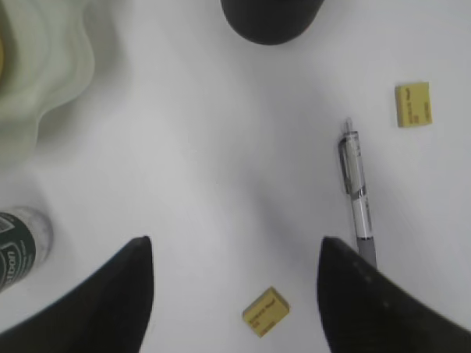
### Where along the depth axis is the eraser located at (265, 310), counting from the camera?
The depth is 0.302m.

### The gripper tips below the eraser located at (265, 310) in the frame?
No.

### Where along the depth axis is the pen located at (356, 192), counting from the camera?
The depth is 0.295m.

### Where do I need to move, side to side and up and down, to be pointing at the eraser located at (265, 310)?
Slide 0.028m right and 0.144m down.

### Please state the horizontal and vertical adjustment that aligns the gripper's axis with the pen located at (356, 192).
Shift 0.097m right and 0.054m down.

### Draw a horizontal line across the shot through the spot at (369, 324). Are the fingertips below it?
No.

